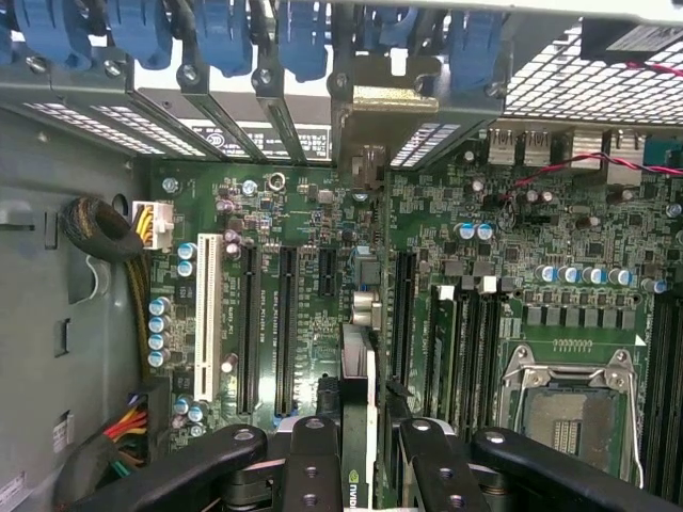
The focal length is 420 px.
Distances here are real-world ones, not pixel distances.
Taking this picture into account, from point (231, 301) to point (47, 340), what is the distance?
8.5cm

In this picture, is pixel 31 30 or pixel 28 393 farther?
pixel 28 393

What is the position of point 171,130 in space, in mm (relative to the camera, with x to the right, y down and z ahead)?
(-63, -49, 156)

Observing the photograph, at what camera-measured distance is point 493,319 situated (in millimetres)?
225

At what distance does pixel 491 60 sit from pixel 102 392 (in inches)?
8.14

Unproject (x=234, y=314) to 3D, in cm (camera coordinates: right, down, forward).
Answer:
(-5.7, 2.8, 22.4)

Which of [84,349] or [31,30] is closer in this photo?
[31,30]

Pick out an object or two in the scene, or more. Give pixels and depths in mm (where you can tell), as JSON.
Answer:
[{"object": "processor socket", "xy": [567, 400], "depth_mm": 229}, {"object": "gpu", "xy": [359, 364]}, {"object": "green motherboard", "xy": [298, 212], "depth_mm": 223}]

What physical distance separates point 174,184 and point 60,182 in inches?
2.57

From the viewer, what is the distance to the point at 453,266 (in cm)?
22.3

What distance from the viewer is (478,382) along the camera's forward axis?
0.749ft

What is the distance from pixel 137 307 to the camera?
0.715ft

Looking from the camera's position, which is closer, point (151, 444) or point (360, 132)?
point (360, 132)

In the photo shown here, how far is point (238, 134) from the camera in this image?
6.45 inches

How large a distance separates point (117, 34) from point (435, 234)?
16.8 centimetres

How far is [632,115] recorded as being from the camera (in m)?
0.175

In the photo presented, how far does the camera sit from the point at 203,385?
0.213 m

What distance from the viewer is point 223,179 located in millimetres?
221
